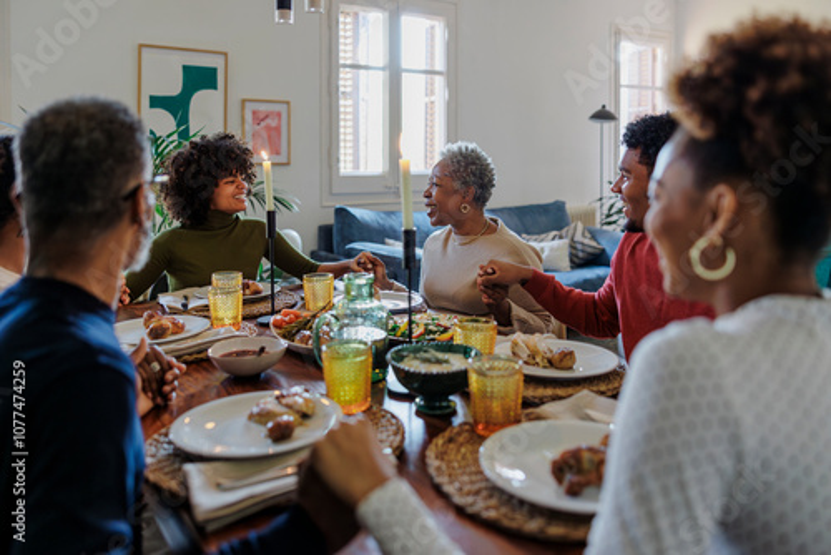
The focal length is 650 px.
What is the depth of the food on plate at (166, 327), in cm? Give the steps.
Edge pixels: (143, 325), (185, 325)
Real size ≈ 10.6 cm
Size in pixels = 185 − 143 = 42 px
Distance from the camera = focal length × real size / size in pixels = 650 × 10.6 / 42 = 164.0 cm
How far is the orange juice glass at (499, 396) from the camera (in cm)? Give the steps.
Edge pixels: (487, 355), (487, 436)
Real size ≈ 13.5 cm
Size in pixels = 436 − 355 = 81 px
Distance from the camera = focal length × real size / size in pixels = 650 × 13.5 / 81 = 108.3 cm
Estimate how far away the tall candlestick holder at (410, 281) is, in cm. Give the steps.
Edge pixels: (409, 228), (409, 342)
Real size ≈ 22.6 cm
Size in pixels = 342 − 228 = 114 px
Distance from the camera = focal length × real size / size in pixels = 650 × 22.6 / 114 = 128.9 cm
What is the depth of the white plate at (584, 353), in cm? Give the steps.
Edge pixels: (494, 352), (619, 360)
Real size ≈ 26.9 cm
Size in pixels = √((619 − 494)² + (360 − 352)²) = 125 px
Distance from the camera = focal length × real size / size in pixels = 650 × 26.9 / 125 = 139.9 cm
